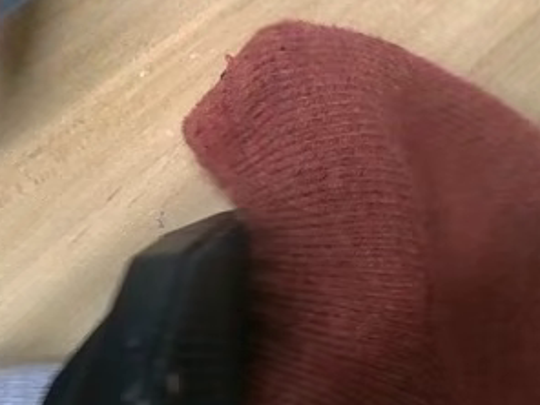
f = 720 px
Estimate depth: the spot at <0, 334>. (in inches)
5.0 inches.
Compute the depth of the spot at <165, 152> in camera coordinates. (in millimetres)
139 millimetres.
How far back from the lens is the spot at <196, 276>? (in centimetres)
7.9 centimetres.
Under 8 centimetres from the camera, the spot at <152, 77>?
No.
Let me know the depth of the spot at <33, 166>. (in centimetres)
14.2 centimetres.
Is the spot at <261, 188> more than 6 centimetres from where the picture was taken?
Yes.
